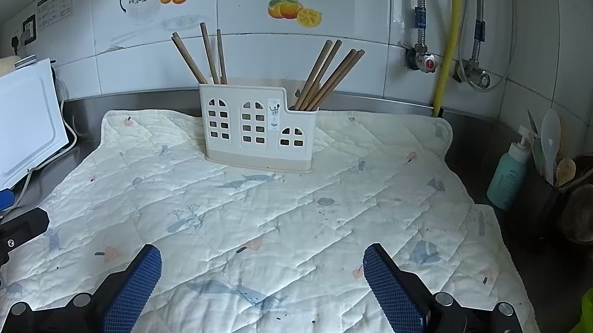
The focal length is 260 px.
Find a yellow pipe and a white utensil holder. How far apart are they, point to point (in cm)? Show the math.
Yellow pipe: at (439, 99), depth ~ 41.6 cm
White utensil holder: at (250, 129), depth ~ 41.0 cm
Offset across the image ~ 38.7 cm
Depth offset = 41.6 - 41.0 = 0.6 cm
Total distance = sqrt(offset across the image**2 + depth offset**2) = sqrt(38.7**2 + 0.6**2) = 38.7 cm
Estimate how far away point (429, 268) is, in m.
0.239
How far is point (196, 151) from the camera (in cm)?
50.2
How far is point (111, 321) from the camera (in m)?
0.062
